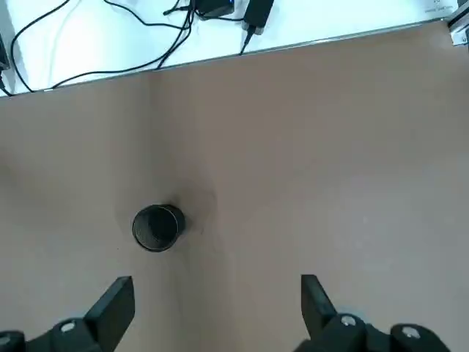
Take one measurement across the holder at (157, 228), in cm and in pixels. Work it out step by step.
Real size ~ 10.4 cm
Edge pixels: (139, 244), (176, 207)
Size in the image = sqrt((176 - 139)**2 + (244 - 207)**2) = 52 px
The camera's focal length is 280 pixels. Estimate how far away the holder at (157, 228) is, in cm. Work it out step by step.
Distance = focal length * real size / size in the image = 280 * 10.4 / 52 = 56.0 cm
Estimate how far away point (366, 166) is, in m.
0.64
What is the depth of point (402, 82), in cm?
65.0
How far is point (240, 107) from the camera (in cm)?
64.8
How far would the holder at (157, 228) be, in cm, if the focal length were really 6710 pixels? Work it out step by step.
Distance = focal length * real size / size in the image = 6710 * 10.4 / 52 = 1342.0 cm
